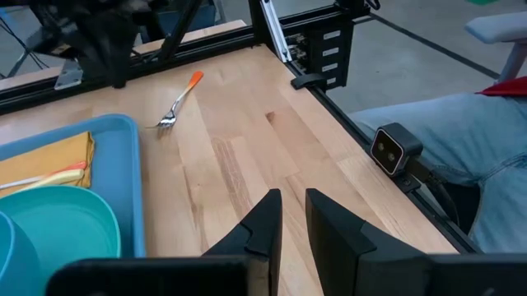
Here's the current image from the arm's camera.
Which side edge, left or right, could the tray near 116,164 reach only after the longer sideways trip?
right
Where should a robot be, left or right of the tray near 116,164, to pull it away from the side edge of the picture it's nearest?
right
